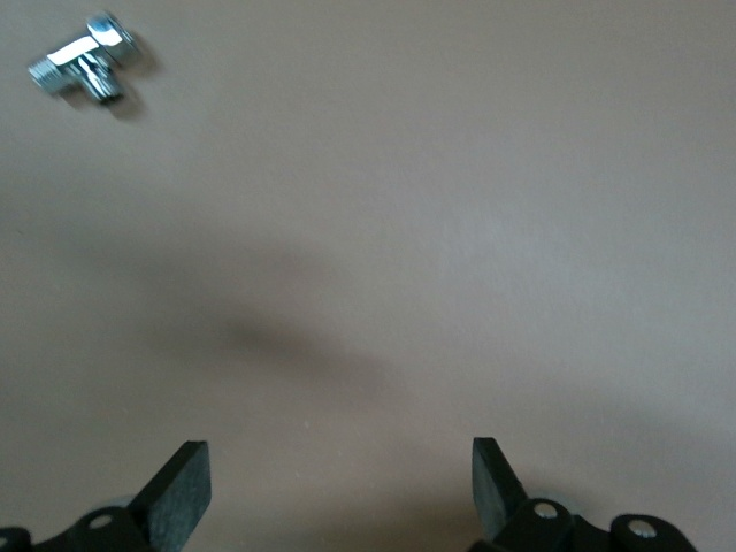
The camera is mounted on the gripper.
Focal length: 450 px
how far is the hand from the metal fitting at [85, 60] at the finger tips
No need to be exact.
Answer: ~26 cm
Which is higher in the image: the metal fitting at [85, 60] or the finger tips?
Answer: the metal fitting at [85, 60]
